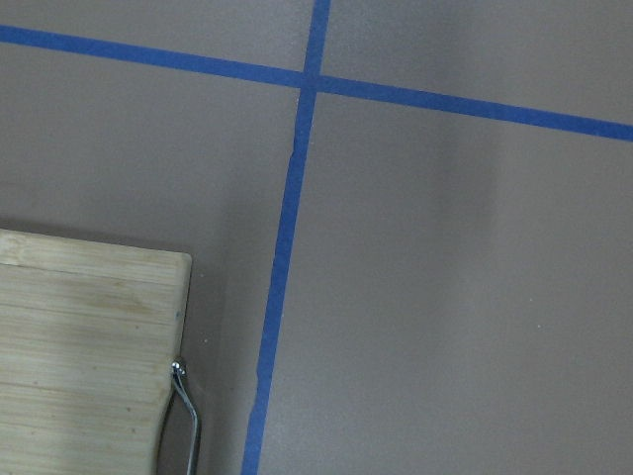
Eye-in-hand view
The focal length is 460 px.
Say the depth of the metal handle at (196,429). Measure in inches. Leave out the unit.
11.0
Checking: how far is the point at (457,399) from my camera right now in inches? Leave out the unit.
11.4
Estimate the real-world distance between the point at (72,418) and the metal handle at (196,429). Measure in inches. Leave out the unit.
2.8
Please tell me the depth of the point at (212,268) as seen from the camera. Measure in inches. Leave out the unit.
11.2
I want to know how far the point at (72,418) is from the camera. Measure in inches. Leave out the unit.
10.3
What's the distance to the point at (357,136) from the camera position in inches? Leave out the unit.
11.4
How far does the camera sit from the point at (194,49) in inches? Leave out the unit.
11.3
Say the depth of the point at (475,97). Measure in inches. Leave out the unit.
11.5
